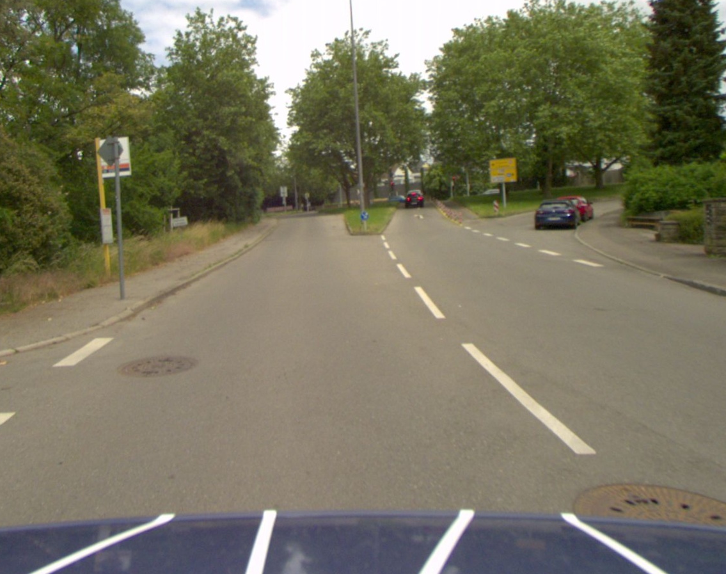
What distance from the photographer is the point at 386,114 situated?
55.7 metres

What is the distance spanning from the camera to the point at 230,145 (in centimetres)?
2912

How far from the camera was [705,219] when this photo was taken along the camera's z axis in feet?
51.3

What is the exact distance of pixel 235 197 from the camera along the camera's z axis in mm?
35709

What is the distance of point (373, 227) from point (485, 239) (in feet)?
26.9

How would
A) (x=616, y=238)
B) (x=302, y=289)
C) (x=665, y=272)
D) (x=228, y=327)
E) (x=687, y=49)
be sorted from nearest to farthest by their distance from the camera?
(x=228, y=327), (x=302, y=289), (x=665, y=272), (x=616, y=238), (x=687, y=49)

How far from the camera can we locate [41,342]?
7575 mm

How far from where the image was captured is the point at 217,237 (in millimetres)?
27143

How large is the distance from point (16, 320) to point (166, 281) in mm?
4971

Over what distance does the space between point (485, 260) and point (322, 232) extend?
55.0ft

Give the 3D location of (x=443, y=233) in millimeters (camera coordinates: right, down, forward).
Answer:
(3548, -2594, 28425)

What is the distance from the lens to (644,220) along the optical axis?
26073 millimetres

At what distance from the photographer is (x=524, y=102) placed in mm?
51651

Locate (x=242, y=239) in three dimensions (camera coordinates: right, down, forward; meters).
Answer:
(-6.32, -2.42, 29.10)

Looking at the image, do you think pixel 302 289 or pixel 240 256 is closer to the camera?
pixel 302 289

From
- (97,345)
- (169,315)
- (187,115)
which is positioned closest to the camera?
(97,345)

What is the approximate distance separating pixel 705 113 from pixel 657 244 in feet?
43.4

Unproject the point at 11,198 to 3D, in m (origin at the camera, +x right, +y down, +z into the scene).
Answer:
(-6.92, -1.69, 10.37)

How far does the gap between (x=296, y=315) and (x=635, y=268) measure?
894 centimetres

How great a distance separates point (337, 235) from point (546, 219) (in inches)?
392

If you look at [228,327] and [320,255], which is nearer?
[228,327]

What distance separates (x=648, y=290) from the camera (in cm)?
1171

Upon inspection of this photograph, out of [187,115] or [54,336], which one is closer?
[54,336]
